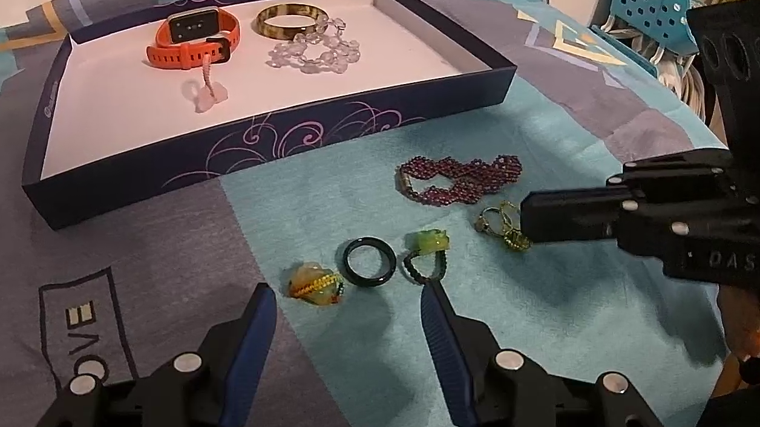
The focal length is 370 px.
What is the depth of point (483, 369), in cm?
7.5
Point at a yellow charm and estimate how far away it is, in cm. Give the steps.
Pixel: (313, 283)
Edge pixels: (291, 276), (341, 293)
Size in pixels = √((341 - 291)² + (293 - 276)²) = 53 px
True size ≈ 2.1 cm
Depth = focal length · true size / size in pixels = 370 · 2.1 / 53 = 14.7 cm
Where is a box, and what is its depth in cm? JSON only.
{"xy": [284, 145], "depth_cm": 18.3}
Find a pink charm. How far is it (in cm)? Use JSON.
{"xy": [206, 95], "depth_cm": 21.6}
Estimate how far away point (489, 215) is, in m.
0.180
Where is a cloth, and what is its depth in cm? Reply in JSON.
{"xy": [555, 350], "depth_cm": 13.2}
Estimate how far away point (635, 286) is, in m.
0.155
